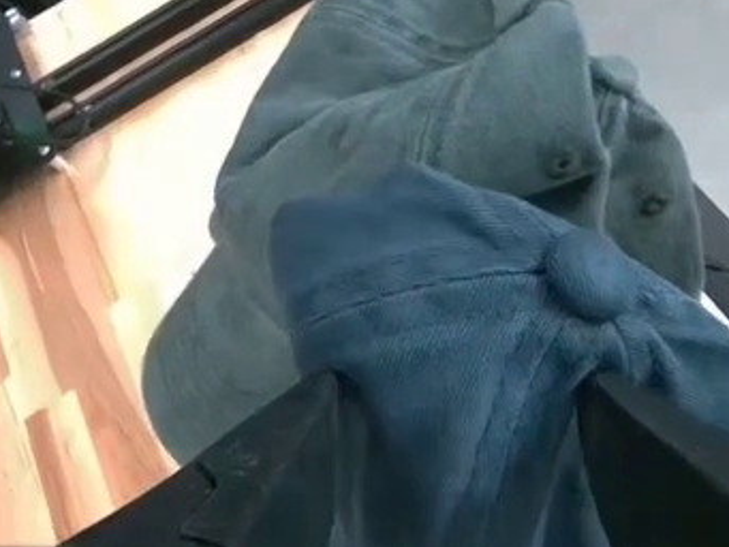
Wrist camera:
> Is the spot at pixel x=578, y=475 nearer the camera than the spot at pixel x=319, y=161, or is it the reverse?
spot at pixel x=578, y=475
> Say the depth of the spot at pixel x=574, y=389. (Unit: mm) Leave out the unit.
107
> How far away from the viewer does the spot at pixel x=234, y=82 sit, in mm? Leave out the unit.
620
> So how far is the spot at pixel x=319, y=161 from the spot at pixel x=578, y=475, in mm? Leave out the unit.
121
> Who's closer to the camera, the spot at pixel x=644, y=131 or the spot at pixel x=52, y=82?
spot at pixel x=644, y=131
